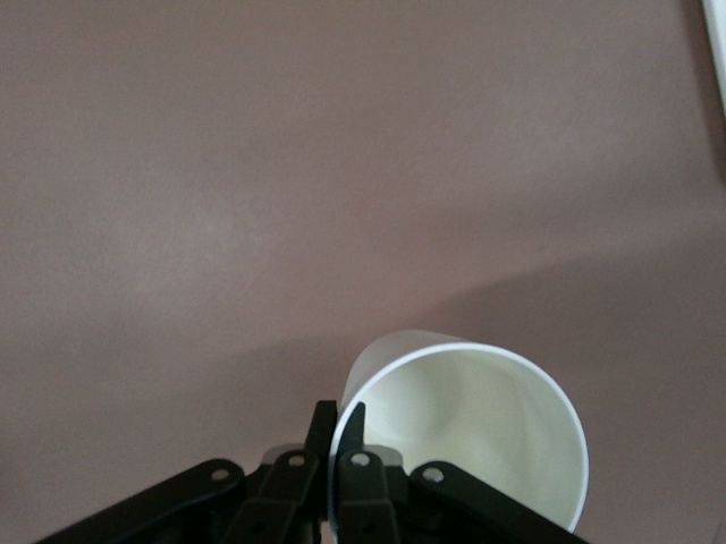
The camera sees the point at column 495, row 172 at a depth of 29.6 cm.
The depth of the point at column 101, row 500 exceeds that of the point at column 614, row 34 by 4.5 cm.
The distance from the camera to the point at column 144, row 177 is 30.0 cm.
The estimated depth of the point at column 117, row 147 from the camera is 29.8 cm.
